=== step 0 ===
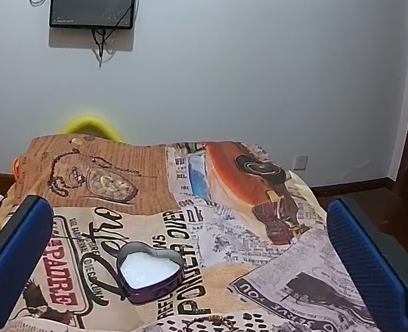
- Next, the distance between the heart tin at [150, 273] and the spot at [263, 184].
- Roughly 50.5 cm in a straight line.
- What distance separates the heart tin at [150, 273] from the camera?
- Its depth is about 47.5 cm.
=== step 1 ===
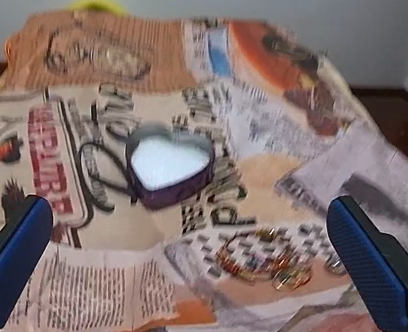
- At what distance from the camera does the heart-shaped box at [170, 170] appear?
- Roughly 36.1 cm from the viewpoint.
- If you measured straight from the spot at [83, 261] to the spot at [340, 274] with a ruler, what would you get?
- The distance is about 22.3 cm.
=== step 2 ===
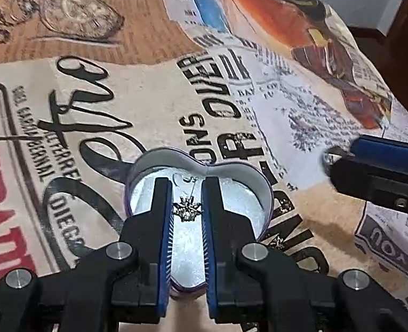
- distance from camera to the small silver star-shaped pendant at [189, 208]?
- Depth: 22.4 cm.
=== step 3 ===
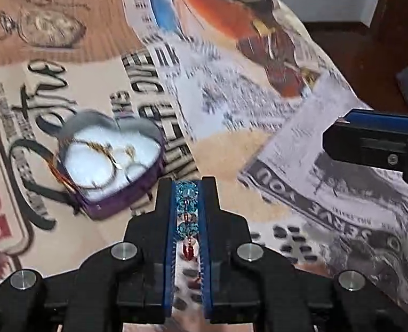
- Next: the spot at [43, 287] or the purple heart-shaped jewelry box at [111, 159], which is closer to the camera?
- The spot at [43, 287] is closer to the camera.
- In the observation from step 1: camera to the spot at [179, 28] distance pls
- Approximately 84.0 cm.
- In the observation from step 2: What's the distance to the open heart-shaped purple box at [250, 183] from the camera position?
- Looks like 23.9 cm.
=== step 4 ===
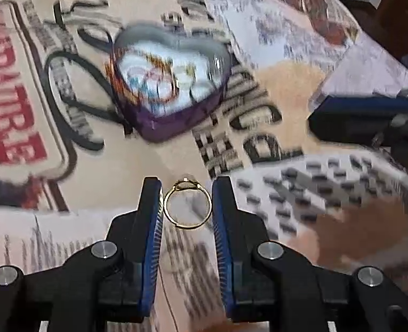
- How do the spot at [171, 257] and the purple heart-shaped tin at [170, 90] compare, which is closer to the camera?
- the spot at [171, 257]
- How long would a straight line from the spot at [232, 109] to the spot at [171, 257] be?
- approx 13.7 cm
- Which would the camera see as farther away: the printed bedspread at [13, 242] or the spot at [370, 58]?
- I'd go with the spot at [370, 58].
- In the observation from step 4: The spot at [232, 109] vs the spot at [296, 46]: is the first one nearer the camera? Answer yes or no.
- Yes
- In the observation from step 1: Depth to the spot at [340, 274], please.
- Looks like 25.6 cm.
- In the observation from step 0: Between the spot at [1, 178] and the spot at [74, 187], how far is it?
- Around 42.5 cm.
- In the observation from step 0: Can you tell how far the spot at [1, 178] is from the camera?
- It's 95.0 cm away.
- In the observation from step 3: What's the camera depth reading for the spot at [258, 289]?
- The depth is 7.7 cm.
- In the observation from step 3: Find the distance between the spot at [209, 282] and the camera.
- The spot at [209, 282] sits about 8.1 cm away.
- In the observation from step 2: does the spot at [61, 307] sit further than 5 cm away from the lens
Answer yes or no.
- Yes
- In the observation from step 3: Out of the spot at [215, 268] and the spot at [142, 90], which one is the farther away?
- The spot at [142, 90] is further.
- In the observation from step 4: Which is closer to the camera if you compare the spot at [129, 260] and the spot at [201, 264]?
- The spot at [129, 260] is closer.
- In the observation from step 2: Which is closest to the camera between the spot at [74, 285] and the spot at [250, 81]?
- The spot at [74, 285] is in front.
